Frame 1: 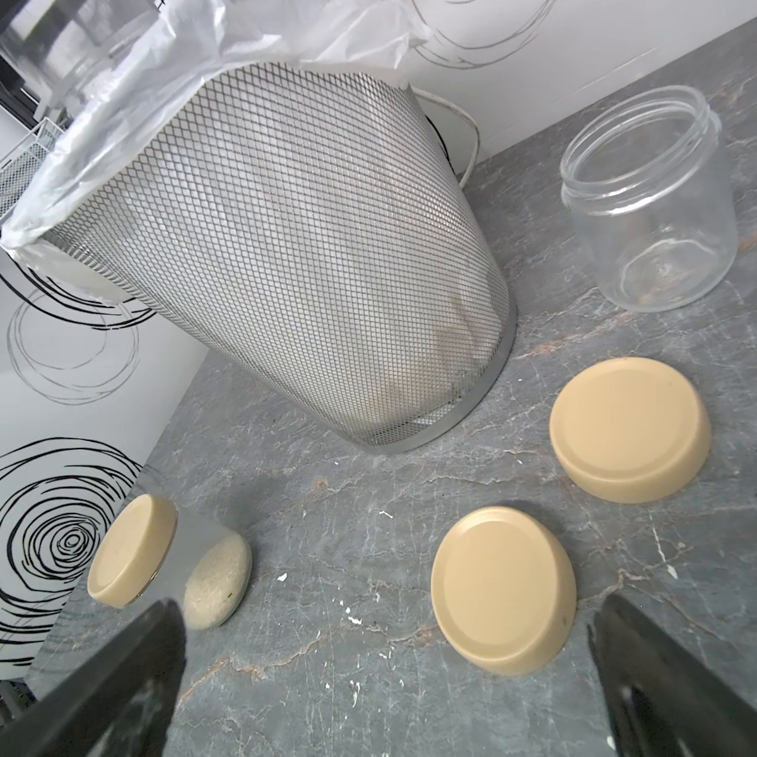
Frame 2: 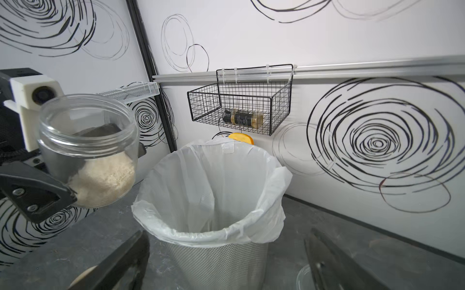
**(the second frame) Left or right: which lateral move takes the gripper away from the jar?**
right

